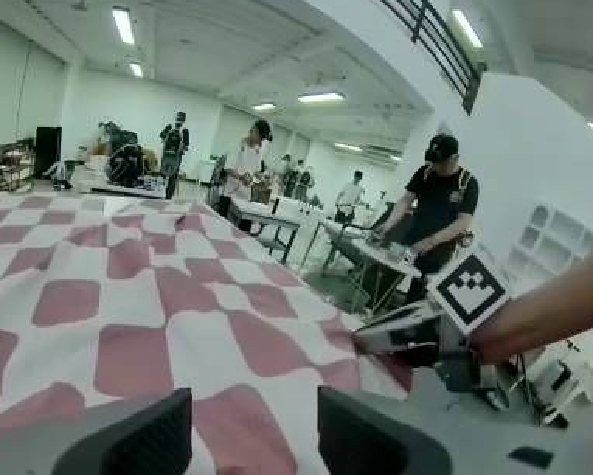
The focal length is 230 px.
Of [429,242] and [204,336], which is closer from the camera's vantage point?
[204,336]

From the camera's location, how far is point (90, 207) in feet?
1.334

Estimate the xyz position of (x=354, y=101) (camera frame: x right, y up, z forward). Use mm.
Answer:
(1156, 2619, 4321)

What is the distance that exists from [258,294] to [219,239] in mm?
185

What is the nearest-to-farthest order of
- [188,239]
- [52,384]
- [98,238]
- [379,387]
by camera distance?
[52,384] < [379,387] < [98,238] < [188,239]

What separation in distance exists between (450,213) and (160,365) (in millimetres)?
1770

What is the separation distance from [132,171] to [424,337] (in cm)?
206.8

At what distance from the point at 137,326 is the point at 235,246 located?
0.285 m

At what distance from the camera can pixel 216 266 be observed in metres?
0.364

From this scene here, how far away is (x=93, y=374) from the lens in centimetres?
12.4

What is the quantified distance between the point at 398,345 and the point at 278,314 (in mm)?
156

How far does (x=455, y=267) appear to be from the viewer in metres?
0.218

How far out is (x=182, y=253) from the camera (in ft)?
1.181

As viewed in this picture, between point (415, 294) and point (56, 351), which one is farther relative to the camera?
point (415, 294)

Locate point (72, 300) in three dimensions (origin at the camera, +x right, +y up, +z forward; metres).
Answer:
(-0.243, -0.061, 0.179)

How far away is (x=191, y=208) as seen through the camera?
1.905ft

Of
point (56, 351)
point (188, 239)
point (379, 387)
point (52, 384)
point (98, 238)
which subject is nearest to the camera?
point (52, 384)

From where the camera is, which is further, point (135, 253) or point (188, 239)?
point (188, 239)

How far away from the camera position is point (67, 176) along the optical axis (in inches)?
126.07

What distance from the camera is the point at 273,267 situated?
0.437 meters

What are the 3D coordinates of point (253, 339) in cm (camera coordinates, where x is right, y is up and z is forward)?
(-4.5, -11.0, 23.4)

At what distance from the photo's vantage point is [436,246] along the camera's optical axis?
1.540m

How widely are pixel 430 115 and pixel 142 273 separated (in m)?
3.722
